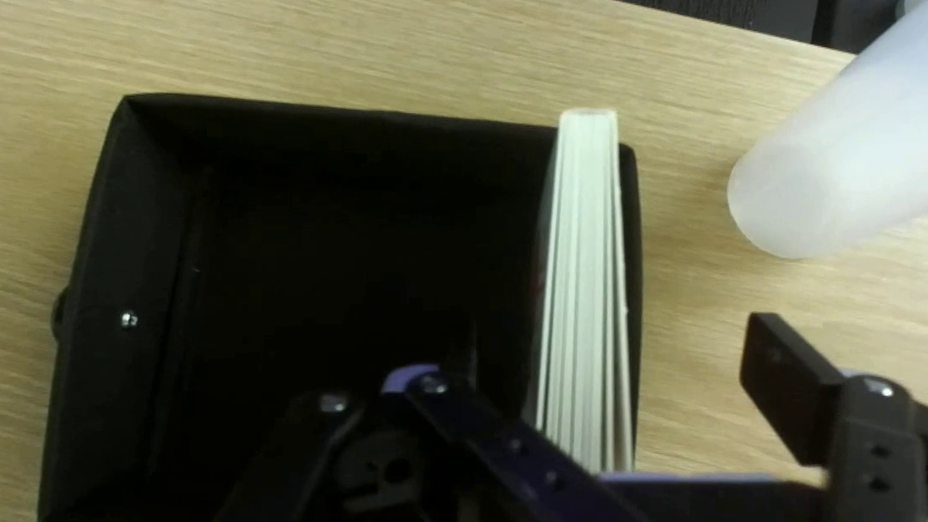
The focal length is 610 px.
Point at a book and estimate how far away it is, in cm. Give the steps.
Pixel: (585, 297)
Endpoints: (543, 292), (626, 289)
Size in pixels = √((626 - 543)² + (292 - 289)²) = 83 px
Actual size ≈ 1.9 cm
Distance from the camera = focal length · actual size / size in pixels = 610 · 1.9 / 83 = 14.0 cm
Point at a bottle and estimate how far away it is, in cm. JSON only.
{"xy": [895, 122], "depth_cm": 16.1}
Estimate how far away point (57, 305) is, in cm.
20.5
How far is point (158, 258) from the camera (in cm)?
22.3
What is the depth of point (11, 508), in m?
0.238
